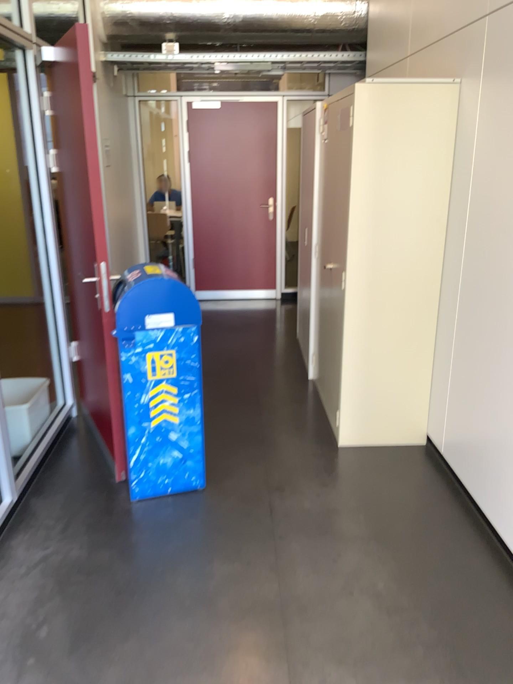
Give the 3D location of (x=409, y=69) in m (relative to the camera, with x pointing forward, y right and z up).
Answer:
(3.38, 0.90, 1.56)

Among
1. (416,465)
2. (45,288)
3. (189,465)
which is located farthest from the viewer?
(45,288)

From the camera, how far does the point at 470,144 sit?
252 centimetres

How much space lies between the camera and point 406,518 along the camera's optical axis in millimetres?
2629

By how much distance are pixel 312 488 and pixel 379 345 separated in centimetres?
84

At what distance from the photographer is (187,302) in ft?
8.36

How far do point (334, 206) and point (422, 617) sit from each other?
186 cm

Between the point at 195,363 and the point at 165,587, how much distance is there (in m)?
0.95

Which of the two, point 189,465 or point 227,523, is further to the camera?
point 189,465

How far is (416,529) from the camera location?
2555mm

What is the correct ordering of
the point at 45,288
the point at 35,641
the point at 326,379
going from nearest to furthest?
the point at 35,641 < the point at 45,288 < the point at 326,379

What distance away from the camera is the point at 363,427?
10.5 ft

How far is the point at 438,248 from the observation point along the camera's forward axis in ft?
9.60

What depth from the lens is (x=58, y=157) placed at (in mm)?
3176

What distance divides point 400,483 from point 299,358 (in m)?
1.91

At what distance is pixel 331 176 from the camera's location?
2.83 metres

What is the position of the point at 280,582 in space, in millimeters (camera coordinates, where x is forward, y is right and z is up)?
(2230, 98, -965)

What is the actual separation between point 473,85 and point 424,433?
71.1 inches

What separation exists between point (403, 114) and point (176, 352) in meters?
1.55

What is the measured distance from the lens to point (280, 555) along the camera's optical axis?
238 cm

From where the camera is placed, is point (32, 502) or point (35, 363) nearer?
point (32, 502)

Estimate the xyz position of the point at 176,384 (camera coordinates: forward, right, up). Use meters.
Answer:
(2.62, -0.36, -0.23)

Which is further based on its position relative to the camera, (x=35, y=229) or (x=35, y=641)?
(x=35, y=229)
